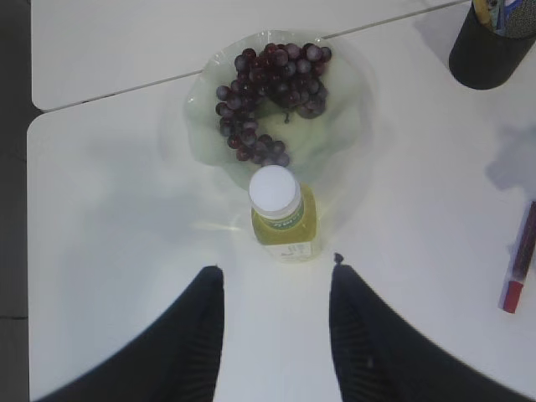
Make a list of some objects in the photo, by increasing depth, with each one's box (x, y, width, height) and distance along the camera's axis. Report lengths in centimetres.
- bottle with white cap: [249, 165, 70, 97], 32.1 cm
- black pen holder: [449, 6, 87, 84], 48.3 cm
- bunch of dark grapes: [216, 44, 116, 123], 49.1 cm
- pale green bowl: [185, 30, 182, 158], 54.2 cm

